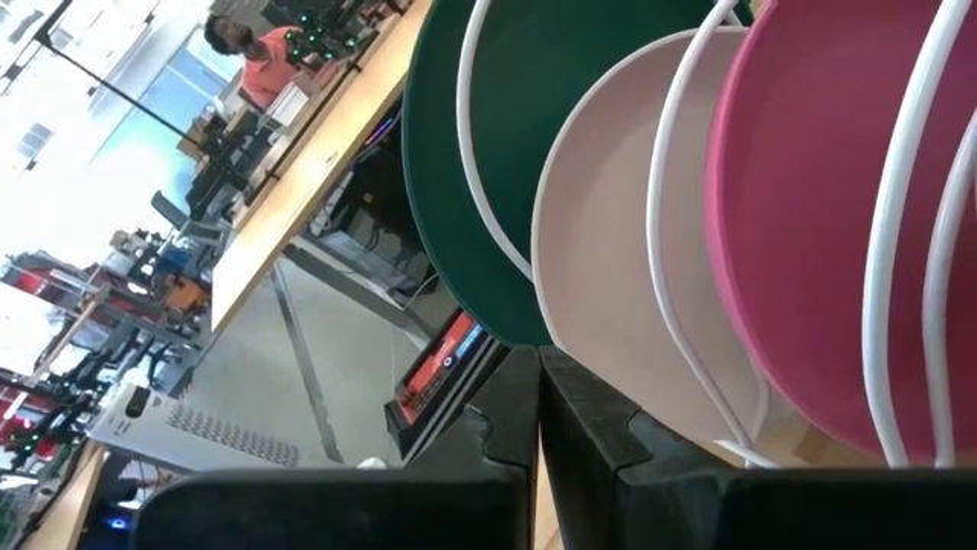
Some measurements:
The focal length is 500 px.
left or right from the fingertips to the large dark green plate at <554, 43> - right
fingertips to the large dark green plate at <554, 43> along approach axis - 16.0 cm
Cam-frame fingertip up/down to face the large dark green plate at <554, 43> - up
